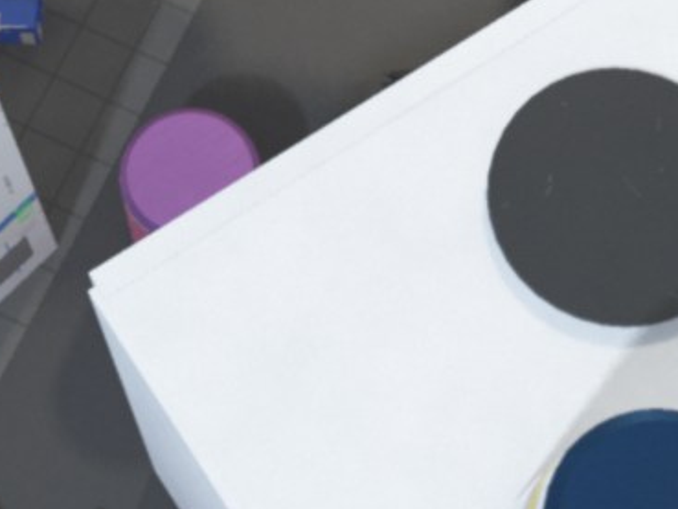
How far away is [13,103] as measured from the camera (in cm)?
110.4

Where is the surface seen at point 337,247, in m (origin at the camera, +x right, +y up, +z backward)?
(-0.001, 0.003, -0.651)

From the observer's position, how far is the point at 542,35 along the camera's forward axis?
674 mm

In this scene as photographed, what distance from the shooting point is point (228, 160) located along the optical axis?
0.986 metres

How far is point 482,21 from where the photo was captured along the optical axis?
113.0 cm

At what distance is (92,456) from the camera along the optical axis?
3.458ft

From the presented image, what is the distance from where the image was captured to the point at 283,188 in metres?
0.656

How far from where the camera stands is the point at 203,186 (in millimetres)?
982

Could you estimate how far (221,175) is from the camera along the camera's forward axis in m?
0.984

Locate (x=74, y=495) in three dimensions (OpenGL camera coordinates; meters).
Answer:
(-0.147, -0.133, -1.048)

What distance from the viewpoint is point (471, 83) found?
0.668m
